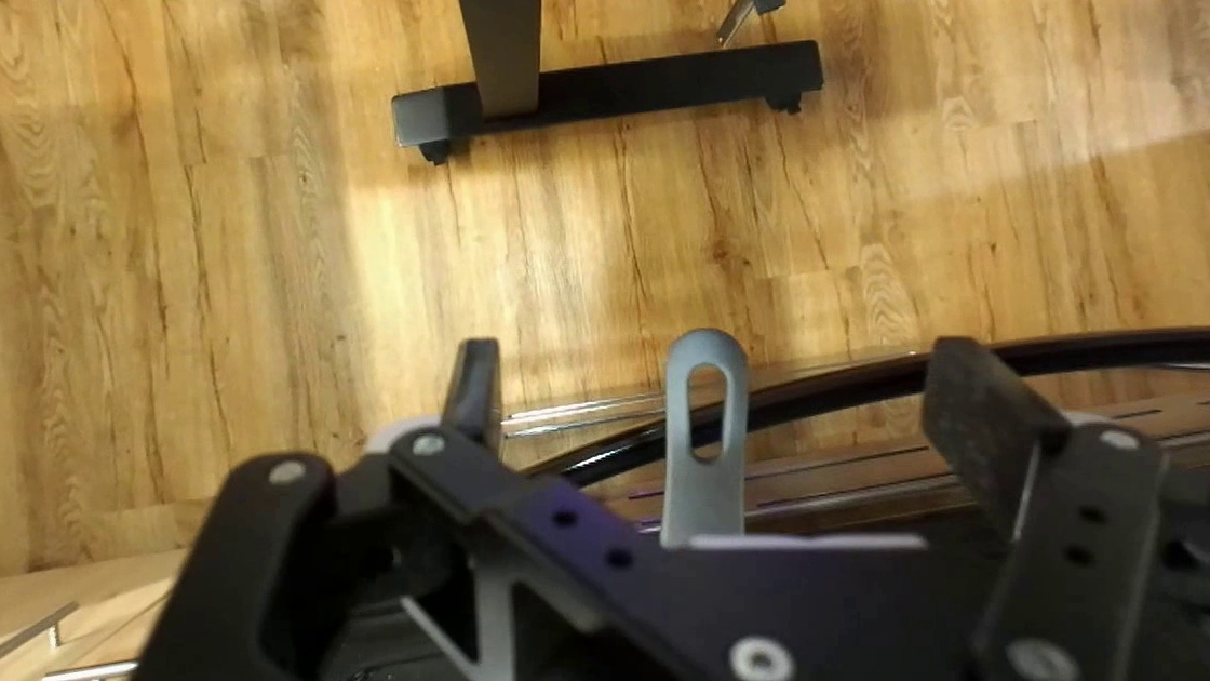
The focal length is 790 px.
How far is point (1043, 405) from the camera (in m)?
0.129
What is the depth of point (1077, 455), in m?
0.115
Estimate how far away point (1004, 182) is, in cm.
132.5
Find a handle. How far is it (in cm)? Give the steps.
Location: (703, 499)
Opposite edges: (666, 437), (746, 439)
Size in pixels = √((746 − 666)² + (439 − 437)²) = 80 px
True size ≈ 2.7 cm
Distance from the camera = focal length × true size / size in pixels = 790 × 2.7 / 80 = 26.7 cm
